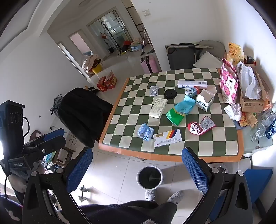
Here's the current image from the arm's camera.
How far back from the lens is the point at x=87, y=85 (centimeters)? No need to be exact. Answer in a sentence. The distance between the camera and the point at x=87, y=85 comes out to 263 centimeters.
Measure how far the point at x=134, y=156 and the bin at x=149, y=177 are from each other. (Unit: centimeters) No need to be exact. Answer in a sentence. The real-world distance between the point at x=134, y=156 and the bin at x=149, y=177 is approximately 64 centimeters.
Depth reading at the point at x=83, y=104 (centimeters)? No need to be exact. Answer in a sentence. The point at x=83, y=104 has a depth from the camera of 113 centimeters.
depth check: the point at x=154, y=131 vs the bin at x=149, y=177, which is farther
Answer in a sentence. As for the point at x=154, y=131 and the bin at x=149, y=177, the farther away is the bin at x=149, y=177.
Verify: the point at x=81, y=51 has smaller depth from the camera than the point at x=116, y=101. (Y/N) N
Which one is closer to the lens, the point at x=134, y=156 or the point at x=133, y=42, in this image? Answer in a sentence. From the camera's viewpoint, the closer of the point at x=134, y=156 and the point at x=133, y=42 is the point at x=134, y=156.
